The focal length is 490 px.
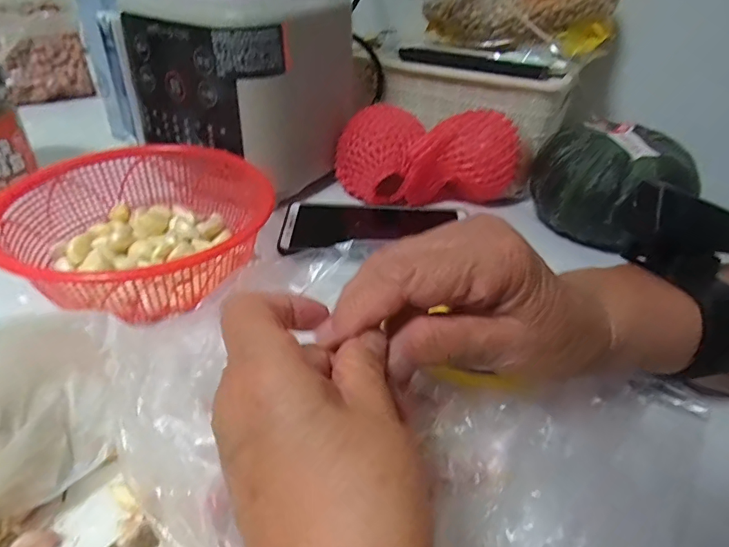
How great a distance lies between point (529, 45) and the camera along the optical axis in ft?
1.535

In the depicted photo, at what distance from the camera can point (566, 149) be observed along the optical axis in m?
0.387

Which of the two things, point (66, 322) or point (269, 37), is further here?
point (269, 37)

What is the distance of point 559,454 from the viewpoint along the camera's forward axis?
0.739ft

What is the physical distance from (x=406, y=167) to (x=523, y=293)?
248 millimetres

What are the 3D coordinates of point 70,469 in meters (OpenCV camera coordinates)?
(-0.132, 0.088, 0.222)

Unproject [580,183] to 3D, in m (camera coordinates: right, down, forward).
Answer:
(0.161, -0.067, 0.367)

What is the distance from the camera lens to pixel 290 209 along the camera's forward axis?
16.52 inches

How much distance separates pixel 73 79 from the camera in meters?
0.617

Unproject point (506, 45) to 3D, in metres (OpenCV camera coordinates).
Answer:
(0.140, -0.224, 0.486)

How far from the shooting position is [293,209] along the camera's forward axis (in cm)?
41.8

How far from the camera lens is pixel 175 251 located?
35.6 centimetres

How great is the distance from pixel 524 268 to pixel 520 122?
0.331 m

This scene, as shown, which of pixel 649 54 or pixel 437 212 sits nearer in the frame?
pixel 437 212

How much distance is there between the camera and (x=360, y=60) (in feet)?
1.604

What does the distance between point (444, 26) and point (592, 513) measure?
0.471 metres

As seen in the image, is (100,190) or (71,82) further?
(71,82)

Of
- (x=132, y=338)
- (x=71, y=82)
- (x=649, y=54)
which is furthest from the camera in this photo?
(x=71, y=82)

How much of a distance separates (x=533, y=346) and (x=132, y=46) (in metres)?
0.380

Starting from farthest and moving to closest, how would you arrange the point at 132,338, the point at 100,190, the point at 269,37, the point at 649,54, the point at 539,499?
1. the point at 649,54
2. the point at 100,190
3. the point at 269,37
4. the point at 132,338
5. the point at 539,499

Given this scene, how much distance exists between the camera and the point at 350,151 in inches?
16.70

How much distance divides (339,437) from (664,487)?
0.180 m

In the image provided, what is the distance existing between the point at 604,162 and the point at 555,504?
10.14 inches
